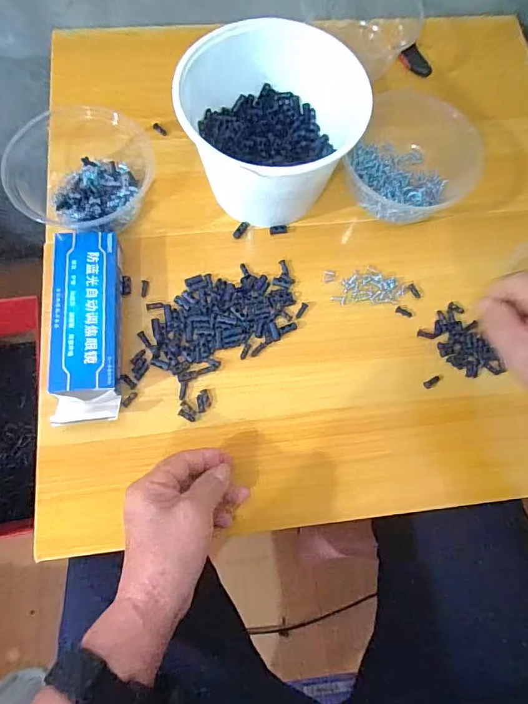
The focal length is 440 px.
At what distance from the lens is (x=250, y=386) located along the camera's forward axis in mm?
415

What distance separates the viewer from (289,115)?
0.458 metres

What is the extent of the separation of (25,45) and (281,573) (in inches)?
35.41

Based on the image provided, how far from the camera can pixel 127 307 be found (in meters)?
0.432

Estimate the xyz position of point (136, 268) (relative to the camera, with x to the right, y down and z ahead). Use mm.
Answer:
(-129, -84, 445)

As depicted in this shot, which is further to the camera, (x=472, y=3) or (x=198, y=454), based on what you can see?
(x=472, y=3)

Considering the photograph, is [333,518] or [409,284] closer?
[333,518]

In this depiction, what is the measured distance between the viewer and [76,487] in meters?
0.387

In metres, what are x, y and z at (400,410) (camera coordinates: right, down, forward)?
(0.129, 0.055, 0.416)

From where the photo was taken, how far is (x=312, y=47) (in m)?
0.404

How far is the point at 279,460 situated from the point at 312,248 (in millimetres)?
220

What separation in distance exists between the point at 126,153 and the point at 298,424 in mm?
342

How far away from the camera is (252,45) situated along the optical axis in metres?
0.403

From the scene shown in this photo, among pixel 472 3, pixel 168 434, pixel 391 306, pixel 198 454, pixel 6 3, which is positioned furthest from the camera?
pixel 472 3

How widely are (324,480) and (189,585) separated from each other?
5.82 inches

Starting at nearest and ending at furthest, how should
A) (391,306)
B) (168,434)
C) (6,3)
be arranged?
(168,434)
(391,306)
(6,3)

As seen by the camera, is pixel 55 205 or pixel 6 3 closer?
pixel 55 205

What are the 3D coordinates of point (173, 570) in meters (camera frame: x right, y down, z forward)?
(-0.059, 0.144, 0.290)

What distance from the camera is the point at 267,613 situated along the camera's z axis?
31.27 inches

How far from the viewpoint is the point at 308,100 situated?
45.3cm

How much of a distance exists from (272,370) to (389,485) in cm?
14.9

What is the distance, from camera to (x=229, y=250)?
0.454 metres

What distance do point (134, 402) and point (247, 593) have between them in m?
0.558
